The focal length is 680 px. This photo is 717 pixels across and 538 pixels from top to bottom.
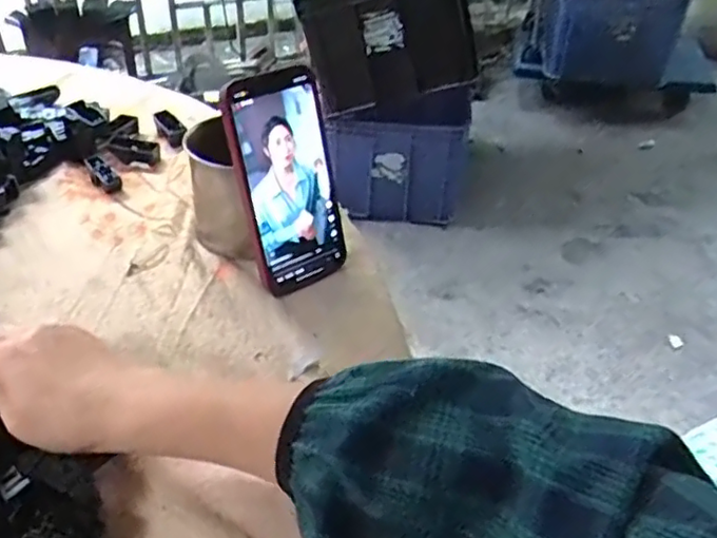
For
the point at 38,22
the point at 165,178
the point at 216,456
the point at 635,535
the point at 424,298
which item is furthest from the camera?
the point at 38,22

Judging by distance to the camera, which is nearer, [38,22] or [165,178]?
[165,178]

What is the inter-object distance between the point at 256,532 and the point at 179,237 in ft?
0.92

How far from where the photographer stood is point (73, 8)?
245.7 centimetres

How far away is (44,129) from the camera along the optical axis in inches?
27.05

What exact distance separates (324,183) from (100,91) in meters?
0.37

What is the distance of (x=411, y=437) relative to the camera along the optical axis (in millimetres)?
325

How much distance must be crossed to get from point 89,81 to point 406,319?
45.33 inches

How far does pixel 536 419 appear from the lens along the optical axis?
318mm

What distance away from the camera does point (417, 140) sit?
6.470 ft

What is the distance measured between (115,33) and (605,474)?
2.52m

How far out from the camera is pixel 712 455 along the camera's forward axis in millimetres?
1149

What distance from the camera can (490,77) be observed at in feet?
9.28

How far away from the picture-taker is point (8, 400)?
36.2 centimetres

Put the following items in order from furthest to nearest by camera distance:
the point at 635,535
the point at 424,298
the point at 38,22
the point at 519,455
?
1. the point at 38,22
2. the point at 424,298
3. the point at 519,455
4. the point at 635,535

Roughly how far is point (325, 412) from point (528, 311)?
1548 millimetres

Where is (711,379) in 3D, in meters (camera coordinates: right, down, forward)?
(0.840, 0.263, 1.683)

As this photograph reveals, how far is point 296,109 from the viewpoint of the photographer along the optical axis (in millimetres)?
502

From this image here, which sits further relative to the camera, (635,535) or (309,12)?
(309,12)

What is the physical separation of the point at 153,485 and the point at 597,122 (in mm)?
2532

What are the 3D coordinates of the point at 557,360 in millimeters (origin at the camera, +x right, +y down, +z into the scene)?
(481, 221, 1689)

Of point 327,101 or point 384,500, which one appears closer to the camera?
point 384,500

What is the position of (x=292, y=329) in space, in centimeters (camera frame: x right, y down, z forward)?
(-4.8, 4.4, 49.3)
